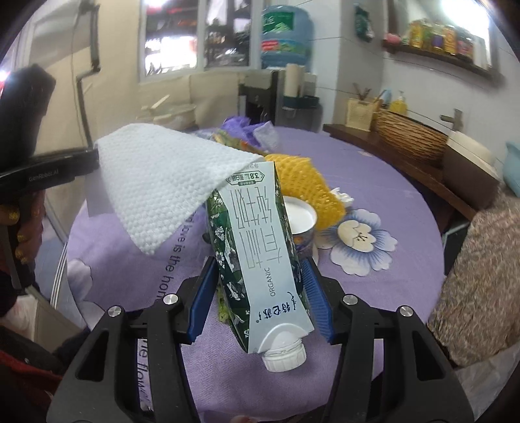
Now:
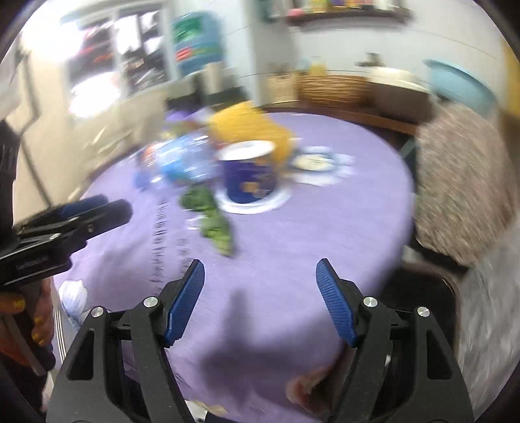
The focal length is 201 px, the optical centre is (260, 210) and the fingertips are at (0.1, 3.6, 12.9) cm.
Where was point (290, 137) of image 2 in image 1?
[341, 210]
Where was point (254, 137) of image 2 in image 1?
[305, 198]
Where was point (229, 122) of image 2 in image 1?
[286, 169]
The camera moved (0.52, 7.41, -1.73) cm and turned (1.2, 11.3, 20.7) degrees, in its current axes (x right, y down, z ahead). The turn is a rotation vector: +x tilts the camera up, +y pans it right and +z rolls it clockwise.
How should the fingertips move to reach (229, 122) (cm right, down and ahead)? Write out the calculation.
In image 1: (286, 169)
Lens distortion: too large to triangulate
Depth by eye ≈ 22.3 cm
Right of the camera ≈ -3.7 cm
Down from the camera ≈ -10.7 cm
From the fingertips = (right, down, depth) − fingertips = (-3.7, -10.7, 22.3) − (0.1, 3.6, 12.9) = (-3.8, -14.3, 9.4) cm
Between the fingers? no
